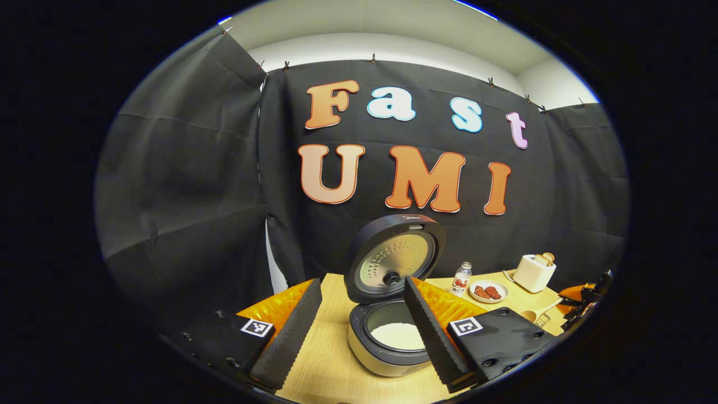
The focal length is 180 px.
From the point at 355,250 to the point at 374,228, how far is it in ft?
0.182

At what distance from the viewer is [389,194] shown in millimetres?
801

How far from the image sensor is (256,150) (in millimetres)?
836

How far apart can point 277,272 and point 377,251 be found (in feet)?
3.001

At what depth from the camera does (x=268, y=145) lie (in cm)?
84.6

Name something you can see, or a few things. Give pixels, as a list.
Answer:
- cooker (364, 348)

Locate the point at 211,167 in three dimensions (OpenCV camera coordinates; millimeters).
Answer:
(-585, -165, 520)

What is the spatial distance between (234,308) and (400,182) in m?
1.047

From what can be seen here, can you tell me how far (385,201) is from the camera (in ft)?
2.654

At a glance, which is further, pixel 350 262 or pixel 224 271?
pixel 224 271

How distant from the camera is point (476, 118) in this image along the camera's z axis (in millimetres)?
698

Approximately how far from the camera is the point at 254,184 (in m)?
0.835

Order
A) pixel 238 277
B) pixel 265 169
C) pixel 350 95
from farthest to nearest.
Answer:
pixel 265 169 > pixel 350 95 > pixel 238 277

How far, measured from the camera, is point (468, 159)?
0.734 meters

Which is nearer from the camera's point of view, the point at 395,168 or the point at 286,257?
the point at 395,168

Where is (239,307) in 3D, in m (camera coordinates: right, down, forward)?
(-0.581, 0.573, 0.591)

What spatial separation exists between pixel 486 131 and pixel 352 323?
108.4 centimetres

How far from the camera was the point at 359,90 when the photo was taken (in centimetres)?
75.5
